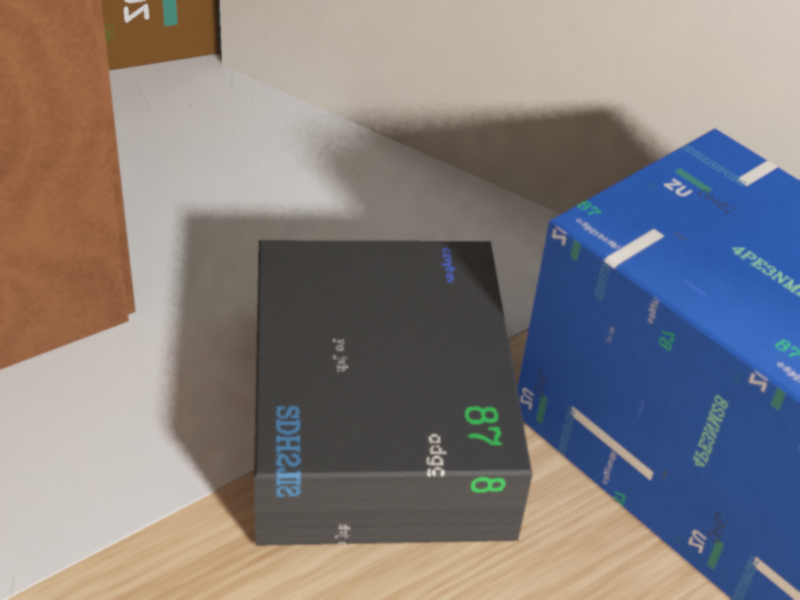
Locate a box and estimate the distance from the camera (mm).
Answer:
[385,396], 336 mm

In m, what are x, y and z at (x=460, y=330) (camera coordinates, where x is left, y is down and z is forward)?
(-0.017, 0.009, 0.355)

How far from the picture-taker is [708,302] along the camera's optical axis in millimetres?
304

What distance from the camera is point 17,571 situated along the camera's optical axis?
325 millimetres

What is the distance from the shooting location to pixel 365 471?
31.7 cm

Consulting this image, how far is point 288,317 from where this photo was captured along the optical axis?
0.35 meters

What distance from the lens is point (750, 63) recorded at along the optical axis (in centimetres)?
36.9

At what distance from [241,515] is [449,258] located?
0.10m

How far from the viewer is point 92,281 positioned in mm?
373

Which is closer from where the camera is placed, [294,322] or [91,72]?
[91,72]

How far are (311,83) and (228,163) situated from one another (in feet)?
0.16

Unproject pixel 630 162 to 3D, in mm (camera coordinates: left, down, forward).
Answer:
(-75, -45, 413)

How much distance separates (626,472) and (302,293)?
10.3 centimetres

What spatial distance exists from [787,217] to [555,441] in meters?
0.09

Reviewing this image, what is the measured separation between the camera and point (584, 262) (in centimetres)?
31.9

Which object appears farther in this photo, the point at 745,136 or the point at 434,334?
the point at 745,136

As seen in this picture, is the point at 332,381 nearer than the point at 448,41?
Yes

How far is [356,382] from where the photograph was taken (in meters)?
0.34
